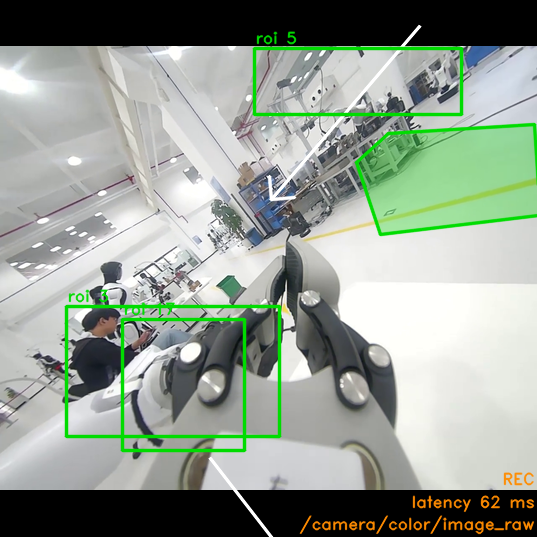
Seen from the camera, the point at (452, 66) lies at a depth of 470 centimetres.
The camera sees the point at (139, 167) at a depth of 536 centimetres.
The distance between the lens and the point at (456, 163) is 224 centimetres.
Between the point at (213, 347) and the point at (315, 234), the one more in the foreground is the point at (213, 347).
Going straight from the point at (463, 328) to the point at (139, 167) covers 720 centimetres.
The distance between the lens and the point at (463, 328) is 31 centimetres.
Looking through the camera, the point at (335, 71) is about 525 centimetres away.
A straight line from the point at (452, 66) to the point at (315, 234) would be 592 centimetres long.
